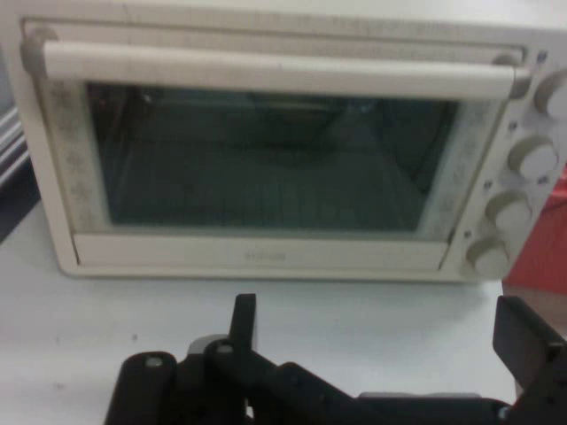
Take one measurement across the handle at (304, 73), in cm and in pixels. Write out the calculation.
Actual size ≈ 37.4 cm
Edge pixels: (22, 51), (526, 91)
Size in pixels = √((526 - 22)² + (91 - 51)²) = 506 px
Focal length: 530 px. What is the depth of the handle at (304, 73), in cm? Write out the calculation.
Distance from the camera = focal length × actual size / size in pixels = 530 × 37.4 / 506 = 39.2 cm
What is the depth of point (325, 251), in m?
0.581
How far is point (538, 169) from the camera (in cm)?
50.3
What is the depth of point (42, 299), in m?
0.576
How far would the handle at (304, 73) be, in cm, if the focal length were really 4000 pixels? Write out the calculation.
Distance from the camera = focal length × actual size / size in pixels = 4000 × 37.4 / 506 = 295.7 cm
